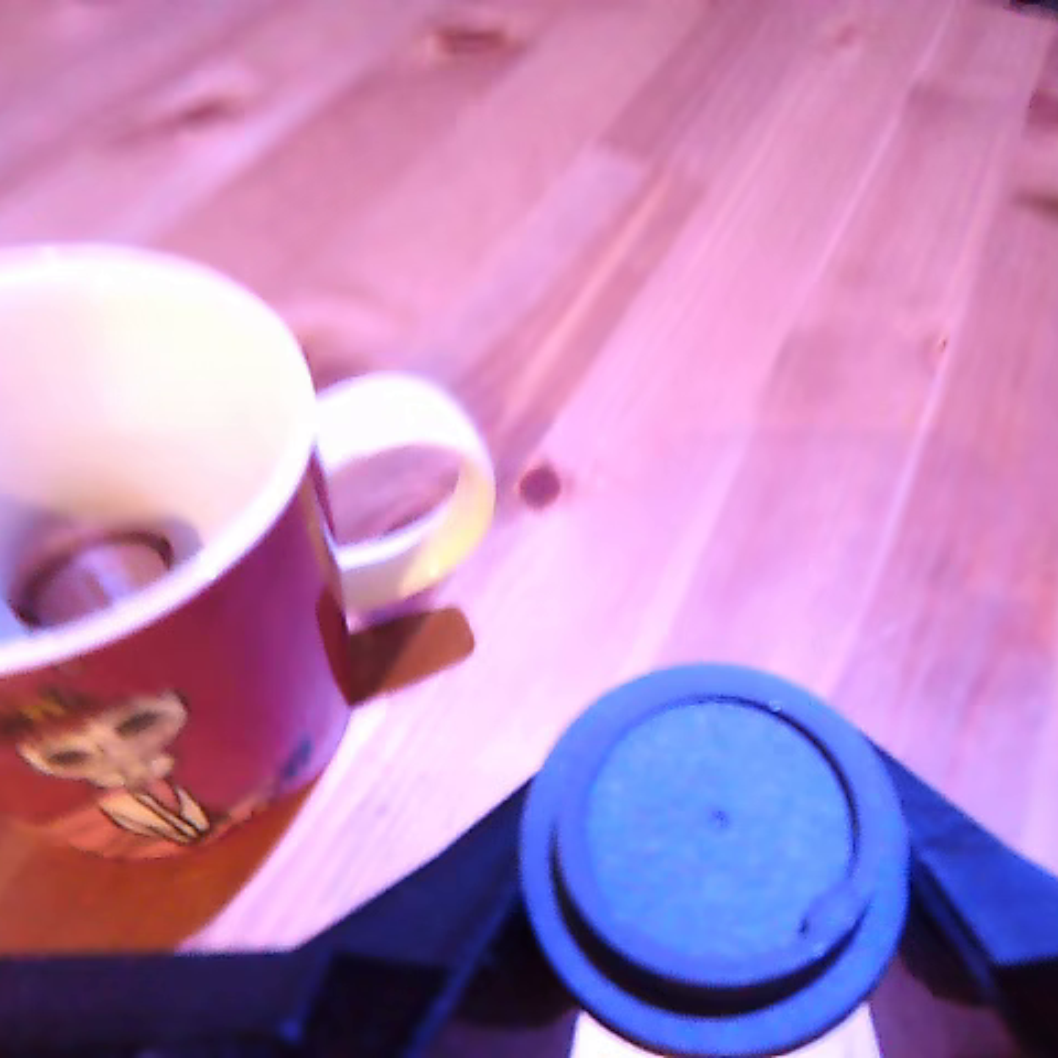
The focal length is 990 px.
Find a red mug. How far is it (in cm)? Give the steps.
Position in the image: (142, 395)
Opposite edges: (228, 281), (228, 827)
Apparent size = 827 − 281 = 546 px
Actual size ≈ 9.8 cm
Depth = focal length × actual size / apparent size = 990 × 9.8 / 546 = 17.8 cm
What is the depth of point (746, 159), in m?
0.36
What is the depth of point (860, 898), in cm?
8.7
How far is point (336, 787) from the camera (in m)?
0.20
